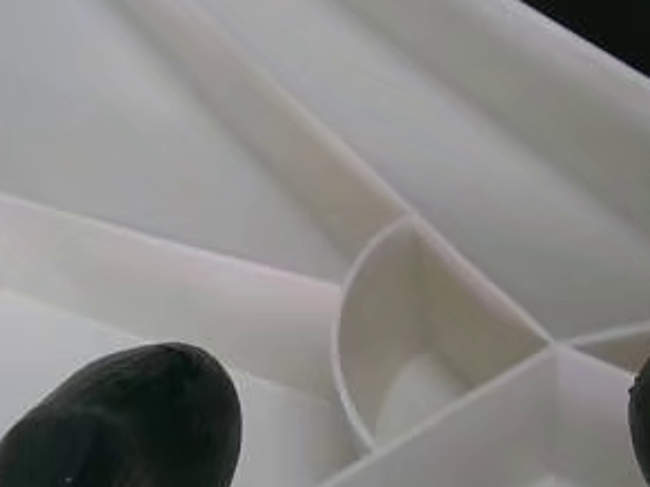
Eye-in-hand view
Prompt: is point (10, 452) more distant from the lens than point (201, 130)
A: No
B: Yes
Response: A

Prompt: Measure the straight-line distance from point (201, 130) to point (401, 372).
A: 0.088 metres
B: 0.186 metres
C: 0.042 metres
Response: A

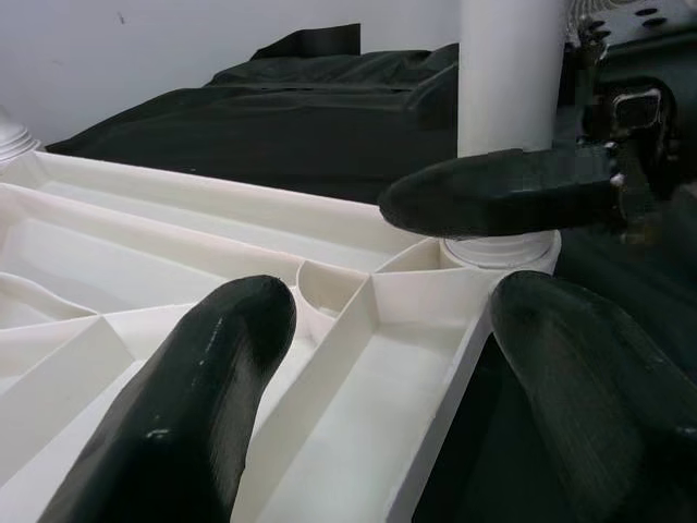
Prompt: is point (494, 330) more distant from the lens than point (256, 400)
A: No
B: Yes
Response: B

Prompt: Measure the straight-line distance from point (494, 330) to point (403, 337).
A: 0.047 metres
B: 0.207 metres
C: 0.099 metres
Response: C

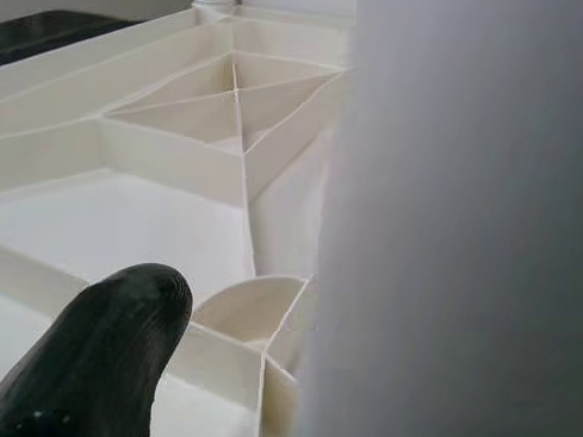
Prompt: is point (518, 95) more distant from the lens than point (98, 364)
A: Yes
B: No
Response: B

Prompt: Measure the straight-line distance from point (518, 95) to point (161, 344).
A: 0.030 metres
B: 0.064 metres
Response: B

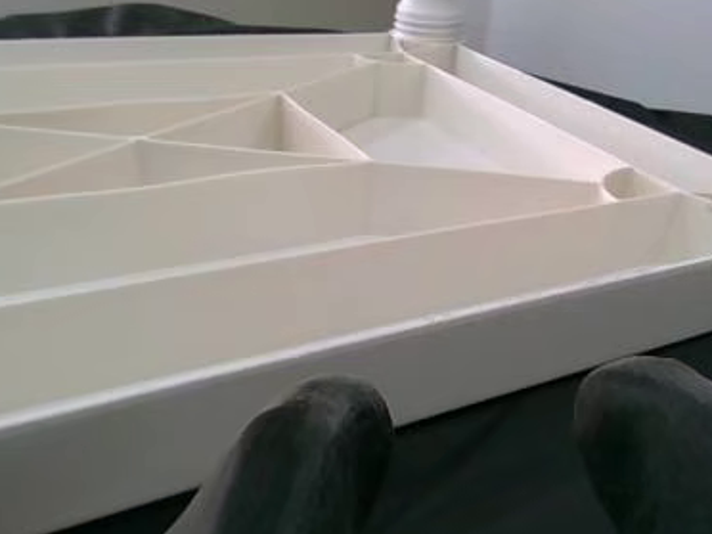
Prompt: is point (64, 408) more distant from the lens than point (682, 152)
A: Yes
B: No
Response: B

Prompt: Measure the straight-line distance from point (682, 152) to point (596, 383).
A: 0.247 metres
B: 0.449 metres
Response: A

